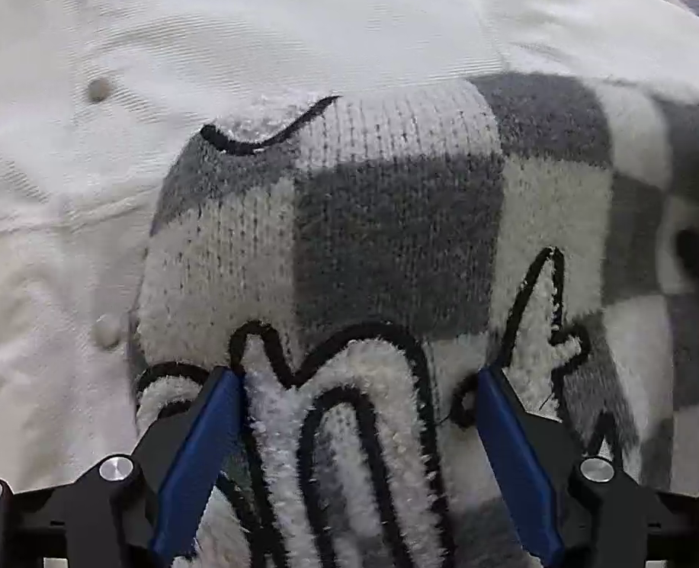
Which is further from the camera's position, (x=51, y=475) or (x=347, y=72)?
(x=347, y=72)

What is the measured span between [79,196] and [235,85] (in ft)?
0.352

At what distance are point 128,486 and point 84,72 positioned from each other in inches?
10.39

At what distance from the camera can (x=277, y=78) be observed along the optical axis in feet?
0.816

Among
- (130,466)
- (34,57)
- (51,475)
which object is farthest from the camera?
(34,57)

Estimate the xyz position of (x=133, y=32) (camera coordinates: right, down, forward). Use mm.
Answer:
(-138, -158, 243)

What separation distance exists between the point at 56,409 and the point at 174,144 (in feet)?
0.504

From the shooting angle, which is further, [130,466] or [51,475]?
[51,475]

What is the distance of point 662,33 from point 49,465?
557mm

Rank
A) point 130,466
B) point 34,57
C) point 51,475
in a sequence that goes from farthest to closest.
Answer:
1. point 34,57
2. point 51,475
3. point 130,466

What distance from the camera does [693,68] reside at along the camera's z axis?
0.308 metres

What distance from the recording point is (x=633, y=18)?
0.310 meters

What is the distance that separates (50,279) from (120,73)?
0.420ft

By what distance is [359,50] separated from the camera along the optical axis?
0.259m

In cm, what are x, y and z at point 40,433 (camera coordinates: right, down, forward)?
(-15.8, 7.8, 19.3)

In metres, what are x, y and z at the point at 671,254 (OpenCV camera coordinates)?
(0.115, -0.010, 0.139)

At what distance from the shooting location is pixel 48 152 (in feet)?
0.730

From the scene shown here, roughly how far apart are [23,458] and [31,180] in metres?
0.153

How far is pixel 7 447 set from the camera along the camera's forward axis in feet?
0.614

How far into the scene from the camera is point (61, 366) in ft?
0.667

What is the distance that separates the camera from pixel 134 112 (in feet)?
0.767

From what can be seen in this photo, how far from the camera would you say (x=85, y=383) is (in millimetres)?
204
